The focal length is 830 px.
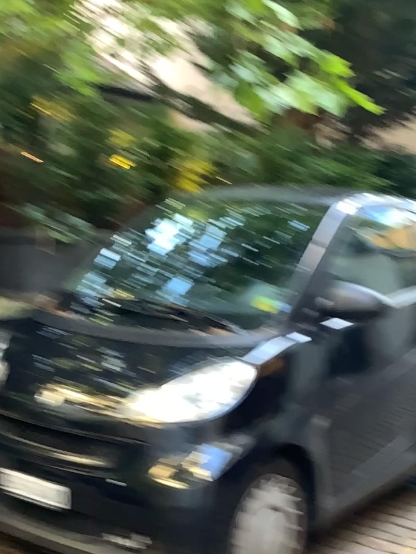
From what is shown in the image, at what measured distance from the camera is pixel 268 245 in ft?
15.1

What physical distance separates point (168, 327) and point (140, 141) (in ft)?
7.42

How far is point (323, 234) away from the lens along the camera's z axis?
3544 millimetres

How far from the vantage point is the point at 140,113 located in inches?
195

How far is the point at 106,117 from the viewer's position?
469 cm

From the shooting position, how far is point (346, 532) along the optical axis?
3.53m

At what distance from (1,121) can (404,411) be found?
2.43 m

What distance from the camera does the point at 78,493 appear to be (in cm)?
276

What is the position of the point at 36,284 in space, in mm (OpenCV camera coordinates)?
(-822, 35, 4010)

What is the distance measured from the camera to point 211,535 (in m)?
2.71

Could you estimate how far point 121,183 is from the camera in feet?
16.1

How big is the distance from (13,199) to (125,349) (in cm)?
168

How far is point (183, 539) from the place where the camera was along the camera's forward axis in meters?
2.63

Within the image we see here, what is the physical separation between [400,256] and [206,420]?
1794 millimetres

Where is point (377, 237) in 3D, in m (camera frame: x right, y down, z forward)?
(0.86, -0.20, 4.14)

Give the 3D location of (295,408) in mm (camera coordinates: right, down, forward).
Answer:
(341, 508, 3177)
